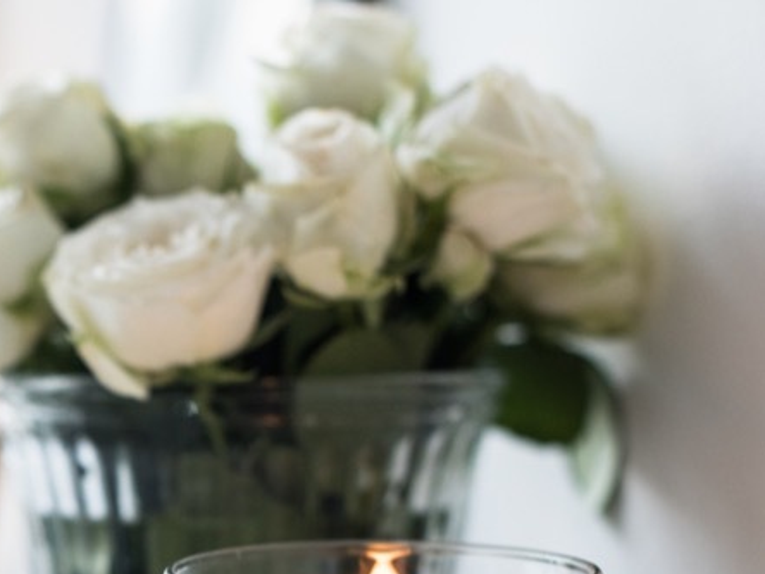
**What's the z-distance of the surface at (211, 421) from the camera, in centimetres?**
Estimated at 65.9 centimetres.

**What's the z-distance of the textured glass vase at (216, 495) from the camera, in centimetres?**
Estimated at 66.8 centimetres.

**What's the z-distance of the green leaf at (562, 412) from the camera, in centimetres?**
Estimated at 67.5 centimetres.

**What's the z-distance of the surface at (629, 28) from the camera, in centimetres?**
Estimated at 66.7 centimetres.

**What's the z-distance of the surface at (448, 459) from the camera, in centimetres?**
Estimated at 68.2 centimetres.

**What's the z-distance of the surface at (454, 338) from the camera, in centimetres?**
Estimated at 68.5 centimetres.

